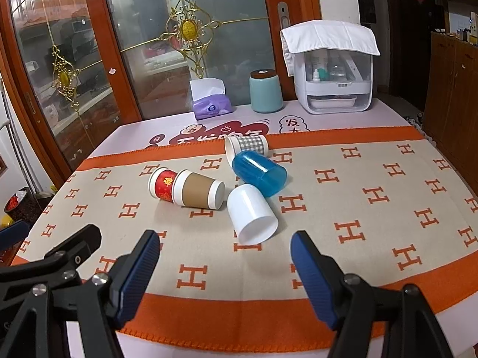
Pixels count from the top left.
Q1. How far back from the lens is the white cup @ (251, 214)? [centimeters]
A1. 32.7 centimeters

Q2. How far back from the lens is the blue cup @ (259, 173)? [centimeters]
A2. 40.2 centimeters

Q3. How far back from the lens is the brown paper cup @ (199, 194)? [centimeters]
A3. 40.5 centimeters

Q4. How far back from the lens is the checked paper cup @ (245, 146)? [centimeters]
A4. 48.7 centimeters

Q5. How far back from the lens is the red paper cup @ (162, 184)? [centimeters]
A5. 43.0 centimeters

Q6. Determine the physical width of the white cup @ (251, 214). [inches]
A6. 2.5 inches

